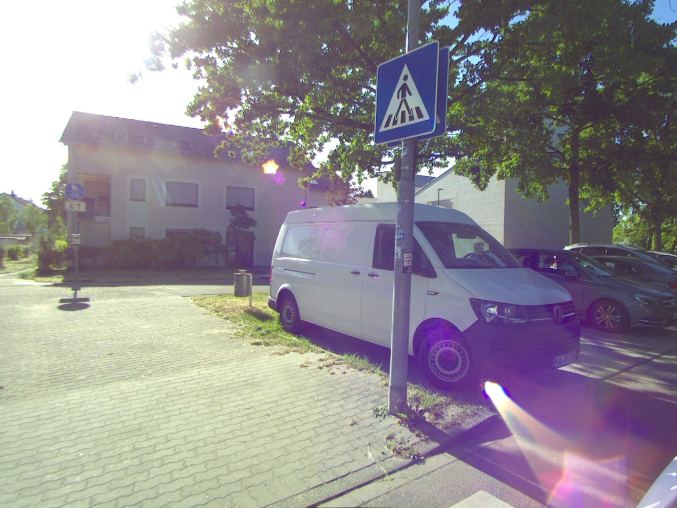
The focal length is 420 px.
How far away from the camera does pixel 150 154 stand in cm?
2614

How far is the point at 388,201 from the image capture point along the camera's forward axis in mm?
5534

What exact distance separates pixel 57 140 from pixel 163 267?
29.2 ft

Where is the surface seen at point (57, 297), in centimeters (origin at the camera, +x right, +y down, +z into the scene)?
(-672, 99, 1028)

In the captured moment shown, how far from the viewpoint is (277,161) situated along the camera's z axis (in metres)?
29.5

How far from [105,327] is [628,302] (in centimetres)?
923

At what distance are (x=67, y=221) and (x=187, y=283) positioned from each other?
50.0 ft

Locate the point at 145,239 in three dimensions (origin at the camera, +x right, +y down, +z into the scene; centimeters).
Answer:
(-1069, -77, 2365)

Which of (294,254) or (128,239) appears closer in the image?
(294,254)

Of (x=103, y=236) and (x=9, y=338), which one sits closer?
(x=9, y=338)

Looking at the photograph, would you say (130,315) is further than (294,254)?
Yes

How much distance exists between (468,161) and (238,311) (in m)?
13.8

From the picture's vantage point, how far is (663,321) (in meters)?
7.44

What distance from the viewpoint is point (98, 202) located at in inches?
1082

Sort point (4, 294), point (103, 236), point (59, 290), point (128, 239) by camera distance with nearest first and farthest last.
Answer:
point (4, 294)
point (59, 290)
point (128, 239)
point (103, 236)

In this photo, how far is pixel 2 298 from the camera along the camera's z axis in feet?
32.4

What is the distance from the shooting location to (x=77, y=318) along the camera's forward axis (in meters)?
7.81

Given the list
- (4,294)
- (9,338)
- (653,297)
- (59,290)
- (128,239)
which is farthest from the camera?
(128,239)

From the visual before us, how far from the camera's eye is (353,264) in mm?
5875

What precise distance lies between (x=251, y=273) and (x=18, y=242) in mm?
65362

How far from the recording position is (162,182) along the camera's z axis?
2648 cm

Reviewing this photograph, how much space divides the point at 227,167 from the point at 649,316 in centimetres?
2525

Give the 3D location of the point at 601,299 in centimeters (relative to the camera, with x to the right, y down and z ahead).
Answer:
(516, 85, 807)
